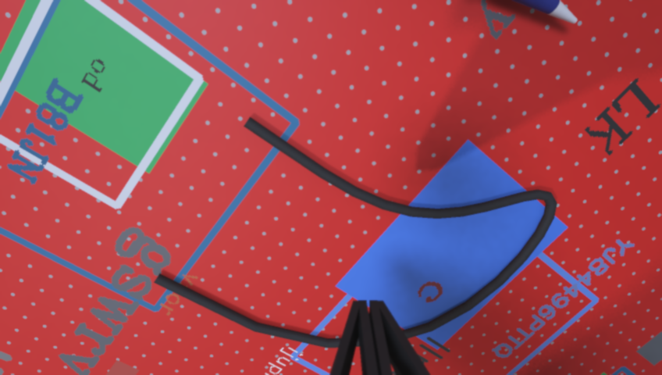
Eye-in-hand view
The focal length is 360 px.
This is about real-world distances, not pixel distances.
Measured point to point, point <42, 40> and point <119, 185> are fifty-nine millimetres apart.
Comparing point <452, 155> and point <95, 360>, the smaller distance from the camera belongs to point <452, 155>.
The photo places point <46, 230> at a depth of one hundred fifty-seven millimetres.
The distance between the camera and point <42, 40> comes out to one hundred thirty-one millimetres.
